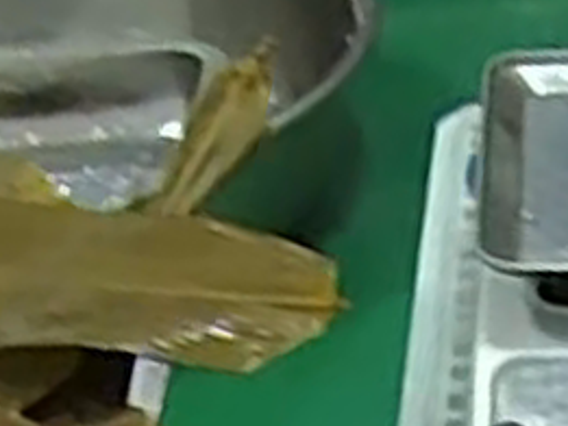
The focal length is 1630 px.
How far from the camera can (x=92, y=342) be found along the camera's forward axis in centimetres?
64.0

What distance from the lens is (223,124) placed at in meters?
0.72

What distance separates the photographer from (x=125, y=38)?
1911 mm

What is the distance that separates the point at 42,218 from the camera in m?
0.75

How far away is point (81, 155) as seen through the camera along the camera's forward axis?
89.5 centimetres

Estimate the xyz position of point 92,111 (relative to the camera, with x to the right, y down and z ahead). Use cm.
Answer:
(-10.2, -5.4, 89.6)

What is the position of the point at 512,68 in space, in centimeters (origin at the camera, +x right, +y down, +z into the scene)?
(13.2, -8.4, 93.6)

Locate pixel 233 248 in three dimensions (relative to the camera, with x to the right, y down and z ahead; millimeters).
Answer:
(-20, 14, 655)

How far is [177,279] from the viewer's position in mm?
658

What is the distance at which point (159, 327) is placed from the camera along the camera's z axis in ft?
2.07

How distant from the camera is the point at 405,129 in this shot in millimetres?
1664

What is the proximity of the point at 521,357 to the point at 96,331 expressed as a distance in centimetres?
21.5

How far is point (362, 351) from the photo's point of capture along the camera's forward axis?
1566mm
